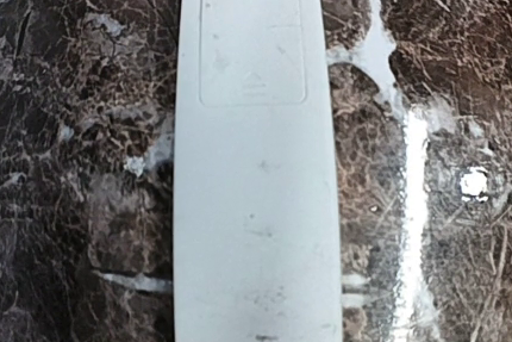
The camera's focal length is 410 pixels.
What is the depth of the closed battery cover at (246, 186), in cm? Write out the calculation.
True size ≈ 3.5 cm
Opposite edges: (173, 188), (336, 184)
Apparent size = sqrt((336 - 173)^2 + (188 - 184)^2) = 163 px
Distance from the camera = focal length * true size / apparent size = 410 * 3.5 / 163 = 8.8 cm
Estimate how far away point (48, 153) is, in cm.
10.9
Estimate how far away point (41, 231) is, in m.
0.10
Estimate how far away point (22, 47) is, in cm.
11.7
